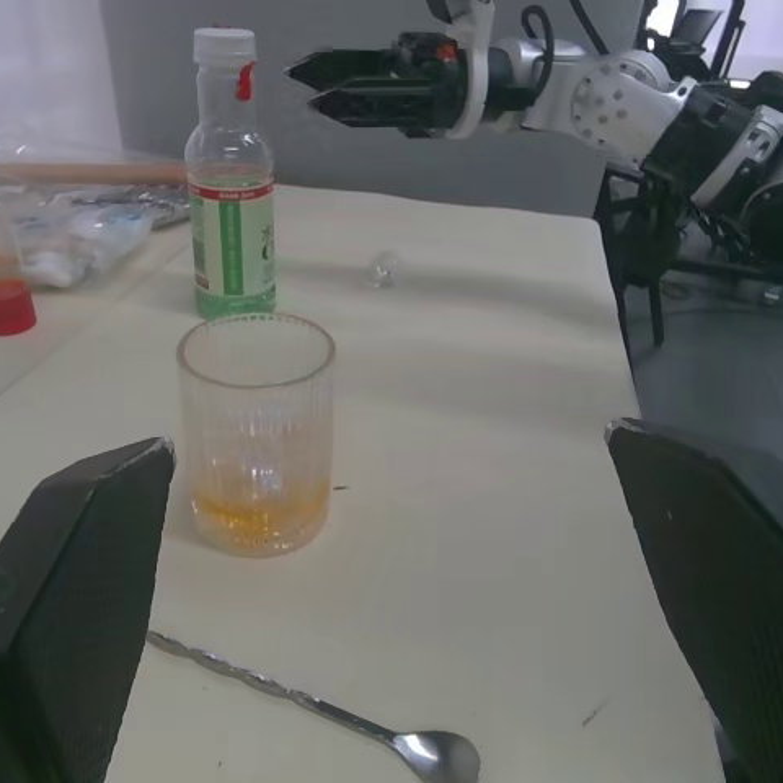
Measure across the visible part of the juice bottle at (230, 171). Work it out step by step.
Actual span ≈ 5.8 cm
Edges: (186, 173), (271, 171)
Span in pixels = √((271 - 186)² + (173 - 171)²) = 85 px
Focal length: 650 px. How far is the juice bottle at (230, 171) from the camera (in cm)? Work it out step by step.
Distance = focal length × actual span / span in pixels = 650 × 5.8 / 85 = 44.4 cm
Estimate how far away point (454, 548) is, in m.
0.302
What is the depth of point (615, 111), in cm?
41.6
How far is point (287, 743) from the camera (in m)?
0.223
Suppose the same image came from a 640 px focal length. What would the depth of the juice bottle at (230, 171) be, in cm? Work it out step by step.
Distance = focal length × actual span / span in pixels = 640 × 5.8 / 85 = 43.7 cm
